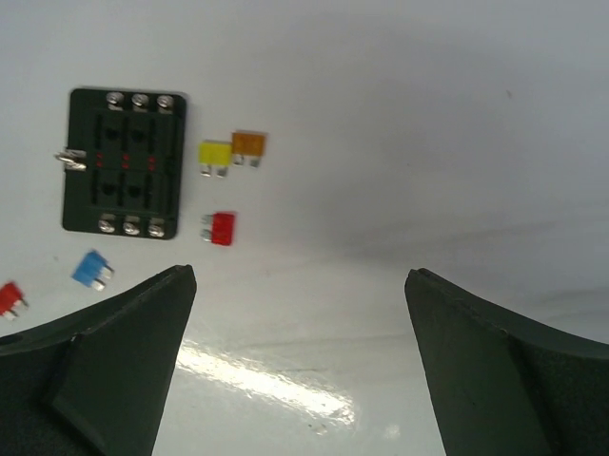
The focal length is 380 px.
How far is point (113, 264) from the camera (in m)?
0.227
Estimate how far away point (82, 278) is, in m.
0.226
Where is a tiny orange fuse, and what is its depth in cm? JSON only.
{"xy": [248, 144], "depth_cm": 21.6}
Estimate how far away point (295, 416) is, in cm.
22.5
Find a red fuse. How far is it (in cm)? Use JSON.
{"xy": [221, 222], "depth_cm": 21.9}
